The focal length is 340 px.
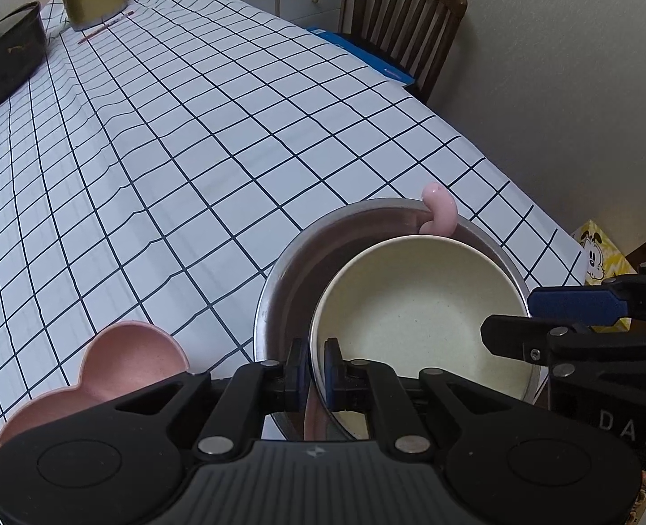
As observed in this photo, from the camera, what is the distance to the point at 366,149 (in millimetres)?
312

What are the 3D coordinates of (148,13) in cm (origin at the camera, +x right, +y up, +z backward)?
(-33.4, 48.5, -44.8)

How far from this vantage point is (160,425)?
0.198ft

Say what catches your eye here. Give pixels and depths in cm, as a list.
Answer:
- pink curved handle (442, 214): 19.0 cm
- cream bowl (416, 316): 17.4 cm
- steel bowl (319, 245): 21.2 cm
- pink bear-shaped bowl (130, 366): 17.3 cm

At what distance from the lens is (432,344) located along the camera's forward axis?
170mm

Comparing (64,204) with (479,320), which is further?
(64,204)

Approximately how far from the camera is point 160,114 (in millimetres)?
320

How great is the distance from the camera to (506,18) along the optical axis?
0.599 meters

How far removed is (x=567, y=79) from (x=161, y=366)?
38.65 inches

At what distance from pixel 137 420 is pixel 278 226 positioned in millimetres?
217

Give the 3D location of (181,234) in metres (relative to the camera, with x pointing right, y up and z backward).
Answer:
(-0.116, 0.023, -0.258)

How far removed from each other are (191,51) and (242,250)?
0.337 metres

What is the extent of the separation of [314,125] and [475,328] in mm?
249

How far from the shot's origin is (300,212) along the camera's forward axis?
27.4 cm

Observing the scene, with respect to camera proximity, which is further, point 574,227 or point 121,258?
point 574,227

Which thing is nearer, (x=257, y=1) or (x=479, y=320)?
(x=479, y=320)

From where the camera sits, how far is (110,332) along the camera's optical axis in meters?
0.163

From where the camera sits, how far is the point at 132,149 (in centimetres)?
29.3
